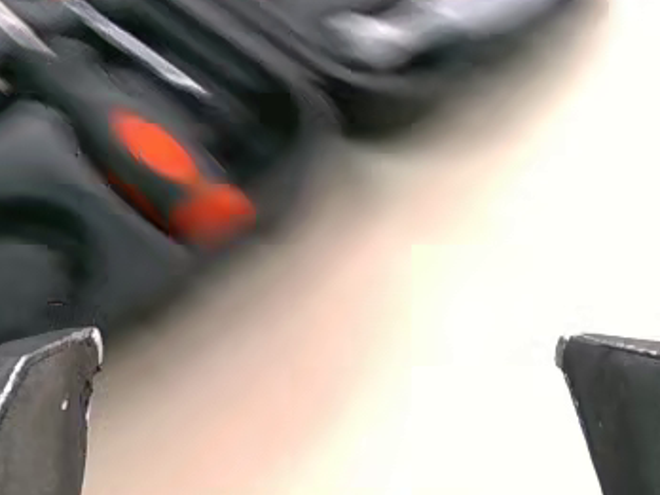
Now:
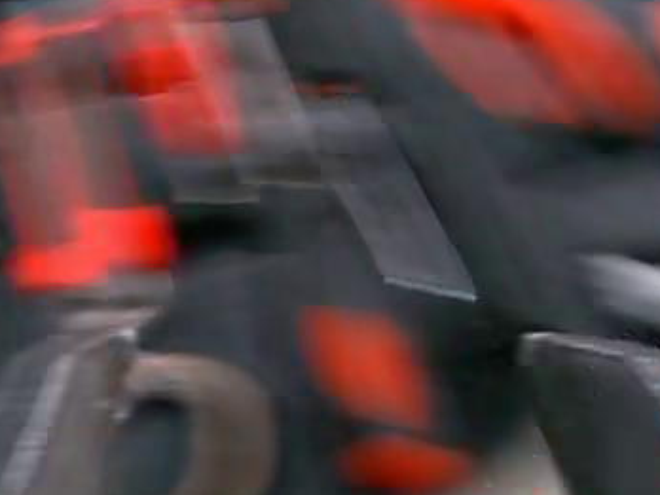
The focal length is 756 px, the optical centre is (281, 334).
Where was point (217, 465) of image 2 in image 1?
[49, 266]
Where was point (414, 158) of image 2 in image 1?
[136, 4]
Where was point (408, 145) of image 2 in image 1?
out of view
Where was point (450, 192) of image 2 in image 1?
[174, 19]
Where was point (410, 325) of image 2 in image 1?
[175, 123]
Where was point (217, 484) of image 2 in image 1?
[54, 279]
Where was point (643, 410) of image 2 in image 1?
on the gripper
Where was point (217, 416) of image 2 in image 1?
[36, 232]
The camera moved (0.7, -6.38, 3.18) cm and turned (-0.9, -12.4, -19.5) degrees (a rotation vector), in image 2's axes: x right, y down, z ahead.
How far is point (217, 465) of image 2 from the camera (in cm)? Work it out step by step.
Same point in image 1: (49, 266)
Lens distortion: small
Corrected for the turn = (49, 266) rotated by (0.9, 12.4, 19.5) degrees = (252, 213)
Disparity in y = 213 - 465 = -252 px
Pixels from centre = 213 - 334 = -121 px
Depth = (focal length · move down - pixels from centre · move ahead) / disparity = (756 · (-6.38) - (-121) · 3.18) / (-252) = (-4823.28 - (-384.78)) / (-252) = -4438.5 / (-252) = 17.6 cm
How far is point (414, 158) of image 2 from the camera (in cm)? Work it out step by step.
Same point in image 1: (136, 4)
Lens distortion: small
Corrected for the turn = (136, 4) rotated by (0.9, 12.4, 19.5) degrees = (418, -11)
Disparity in y = -11 - 158 = -169 px
Pixels from centre = -11 - 334 = -345 px
Depth = (focal length · move down - pixels from centre · move ahead) / disparity = (756 · (-6.38) - (-345) · 3.18) / (-169) = (-4823.28 - (-1097.1)) / (-169) = -3726.18 / (-169) = 22.0 cm
